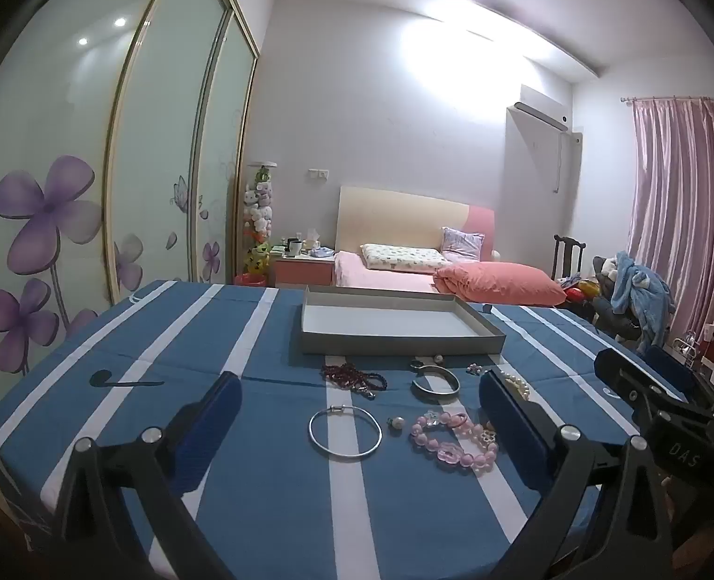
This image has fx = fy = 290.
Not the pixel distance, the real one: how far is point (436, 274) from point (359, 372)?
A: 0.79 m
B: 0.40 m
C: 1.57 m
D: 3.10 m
C

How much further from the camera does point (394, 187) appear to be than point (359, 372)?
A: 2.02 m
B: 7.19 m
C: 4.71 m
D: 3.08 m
A

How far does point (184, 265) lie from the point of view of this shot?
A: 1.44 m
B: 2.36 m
A

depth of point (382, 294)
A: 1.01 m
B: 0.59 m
B

